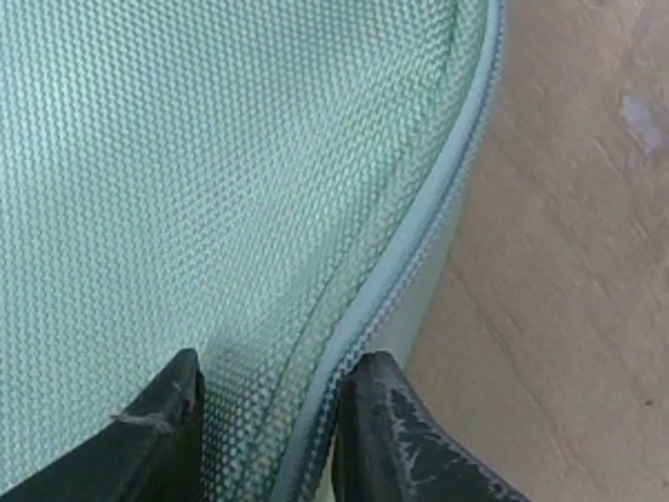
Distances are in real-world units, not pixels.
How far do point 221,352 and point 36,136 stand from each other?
5.0 cm

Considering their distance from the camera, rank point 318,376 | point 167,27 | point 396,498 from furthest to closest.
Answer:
point 167,27
point 318,376
point 396,498

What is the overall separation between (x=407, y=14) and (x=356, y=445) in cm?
7.5

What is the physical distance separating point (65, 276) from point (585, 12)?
161 millimetres

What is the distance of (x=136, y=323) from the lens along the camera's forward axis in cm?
15.5

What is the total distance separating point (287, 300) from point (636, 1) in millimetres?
153

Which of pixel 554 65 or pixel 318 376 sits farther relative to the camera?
pixel 554 65

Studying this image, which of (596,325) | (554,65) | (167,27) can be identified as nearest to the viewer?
(167,27)

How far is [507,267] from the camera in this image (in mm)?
233

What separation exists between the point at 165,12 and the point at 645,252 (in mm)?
131

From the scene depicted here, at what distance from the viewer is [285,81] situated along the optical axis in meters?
0.161

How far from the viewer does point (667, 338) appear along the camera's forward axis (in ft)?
0.741

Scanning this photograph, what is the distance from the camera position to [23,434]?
0.149 meters

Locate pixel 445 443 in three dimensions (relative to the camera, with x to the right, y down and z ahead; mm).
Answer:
(12, 21, 108)

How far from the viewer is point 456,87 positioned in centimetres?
15.2

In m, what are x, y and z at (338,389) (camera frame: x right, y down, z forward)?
(0.001, 0.020, 0.141)

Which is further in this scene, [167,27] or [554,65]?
[554,65]

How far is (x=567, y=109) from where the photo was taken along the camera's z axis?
9.62 inches

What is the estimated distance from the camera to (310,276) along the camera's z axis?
0.497ft

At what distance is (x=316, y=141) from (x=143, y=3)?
4.1 cm

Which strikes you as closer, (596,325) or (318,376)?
(318,376)

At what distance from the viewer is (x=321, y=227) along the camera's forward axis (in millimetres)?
153

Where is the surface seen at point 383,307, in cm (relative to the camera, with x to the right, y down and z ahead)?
(0.7, 0.8, 14.4)
